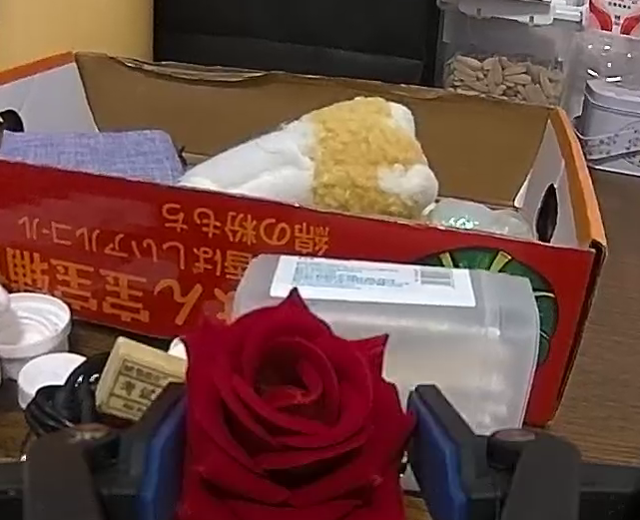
[INFO] estimated depth of the plush toy at pixel (352, 155) (centimetres): 28.0
[INFO] the purple cloth at pixel (93, 144) to the surface at (137, 407) straight line (centimetres): 21.9
[INFO] the red cardboard box at pixel (101, 244) to the plush toy at pixel (352, 155) dist (centimetres): 10.0
